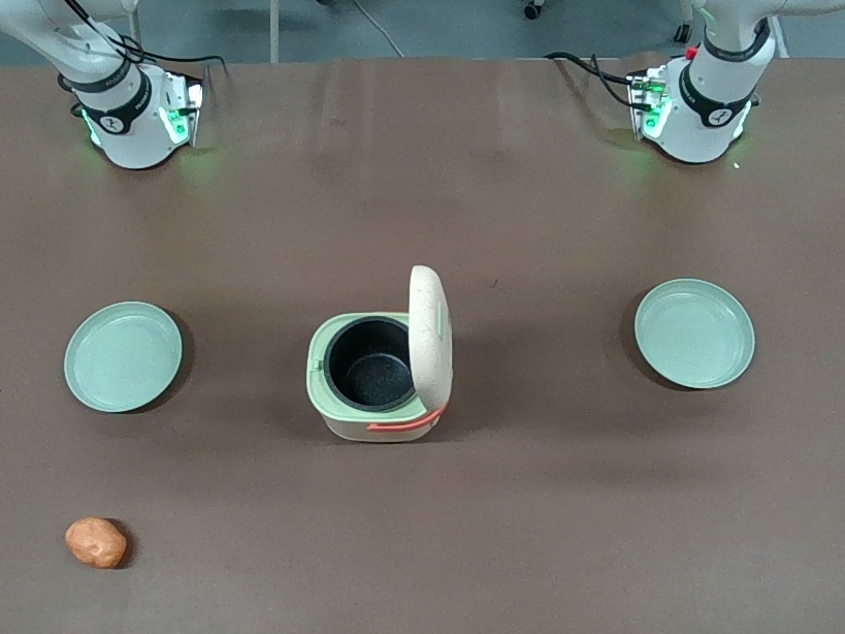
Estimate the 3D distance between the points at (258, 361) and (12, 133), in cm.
71.2
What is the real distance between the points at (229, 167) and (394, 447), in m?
0.63
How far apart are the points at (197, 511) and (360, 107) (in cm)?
80.9
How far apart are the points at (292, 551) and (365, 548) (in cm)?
11.2
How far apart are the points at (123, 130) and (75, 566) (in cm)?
75.0
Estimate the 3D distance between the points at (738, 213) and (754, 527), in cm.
56.7
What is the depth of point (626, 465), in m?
1.07
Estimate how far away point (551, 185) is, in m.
1.27
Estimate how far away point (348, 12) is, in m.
2.50
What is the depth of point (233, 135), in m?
1.32
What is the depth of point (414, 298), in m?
0.79
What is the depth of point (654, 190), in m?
1.25
